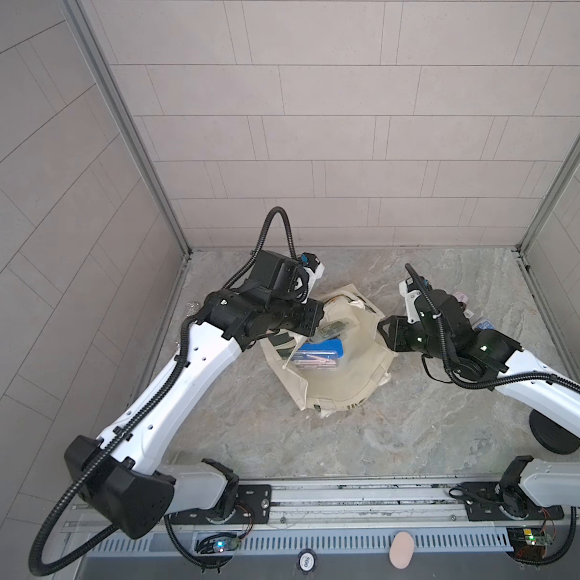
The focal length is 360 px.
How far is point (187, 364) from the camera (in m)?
0.441
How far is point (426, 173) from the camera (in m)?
1.042
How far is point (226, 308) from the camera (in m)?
0.490
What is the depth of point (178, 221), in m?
1.141
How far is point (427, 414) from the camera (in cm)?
86.1
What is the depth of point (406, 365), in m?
0.942
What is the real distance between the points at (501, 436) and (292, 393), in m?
0.498
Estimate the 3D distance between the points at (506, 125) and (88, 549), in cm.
113.4
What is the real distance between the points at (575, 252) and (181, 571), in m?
1.177
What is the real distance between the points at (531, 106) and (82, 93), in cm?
103.7
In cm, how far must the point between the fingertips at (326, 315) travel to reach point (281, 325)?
15.3
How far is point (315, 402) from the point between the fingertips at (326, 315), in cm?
18.8
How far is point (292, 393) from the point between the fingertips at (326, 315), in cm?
19.1
